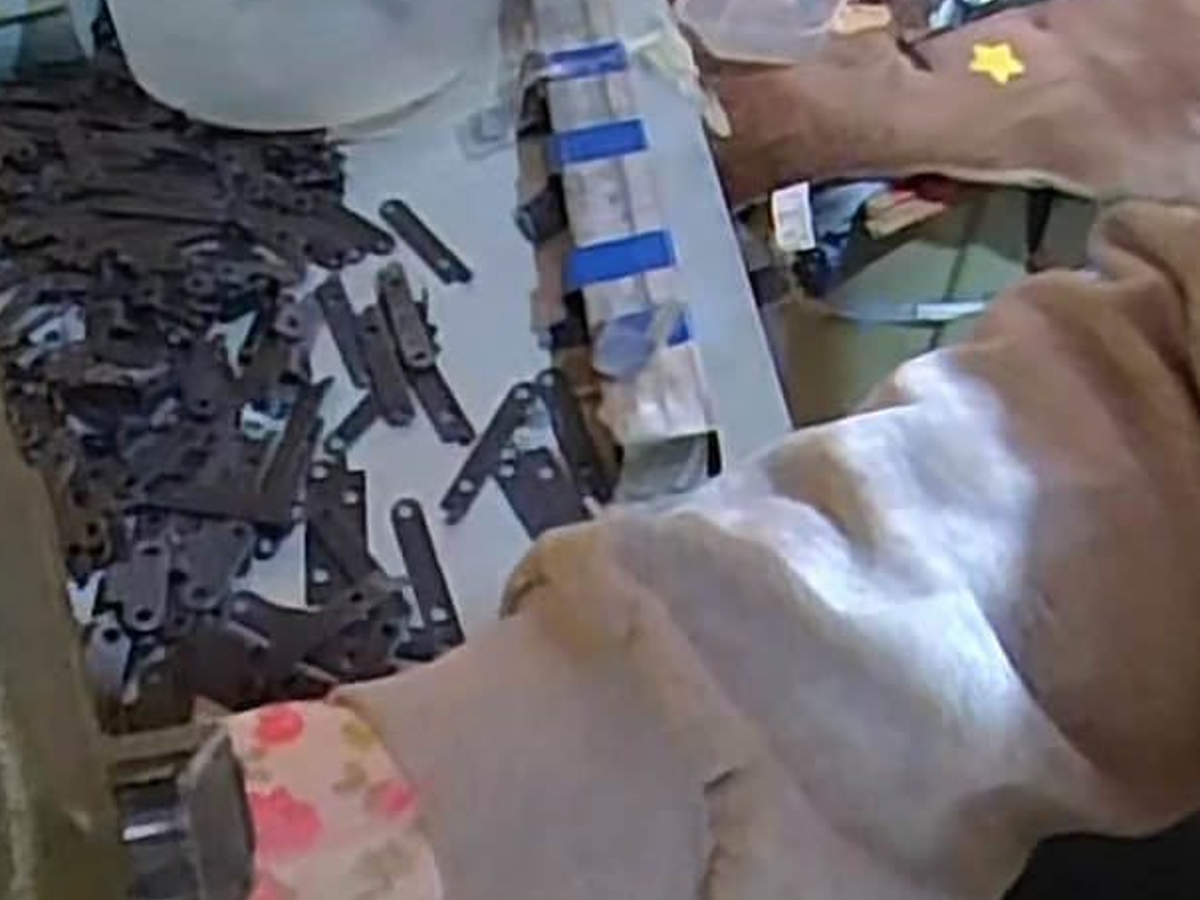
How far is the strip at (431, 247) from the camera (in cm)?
51.9
